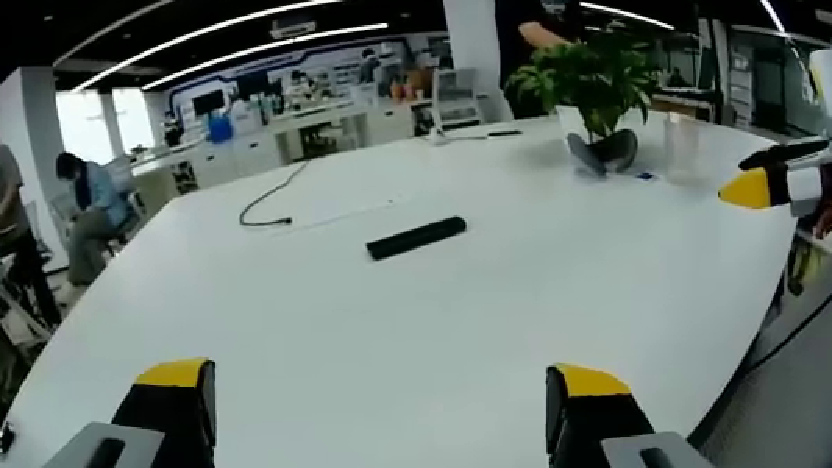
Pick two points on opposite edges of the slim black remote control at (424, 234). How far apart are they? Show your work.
Actual size ≈ 15.5 cm
Edge pixels: (367, 254), (465, 221)
Size in pixels = √((465 - 367)² + (254 - 221)²) = 103 px
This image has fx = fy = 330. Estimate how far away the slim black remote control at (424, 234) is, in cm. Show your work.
Distance = focal length × actual size / size in pixels = 330 × 15.5 / 103 = 49.7 cm
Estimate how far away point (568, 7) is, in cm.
117.8
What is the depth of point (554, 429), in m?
0.064
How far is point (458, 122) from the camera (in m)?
2.924
